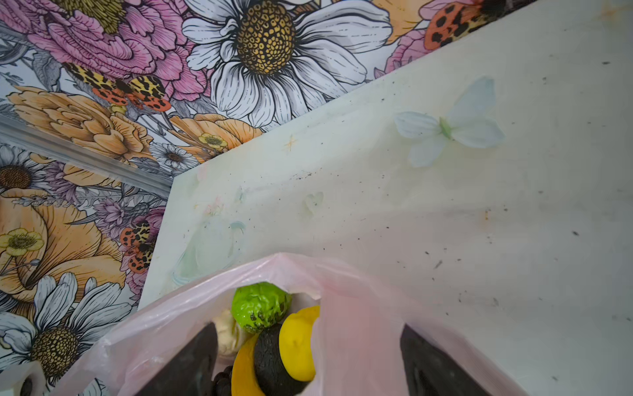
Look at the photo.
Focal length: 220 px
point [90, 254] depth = 24 inches
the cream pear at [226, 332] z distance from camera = 11 inches
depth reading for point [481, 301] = 8 inches
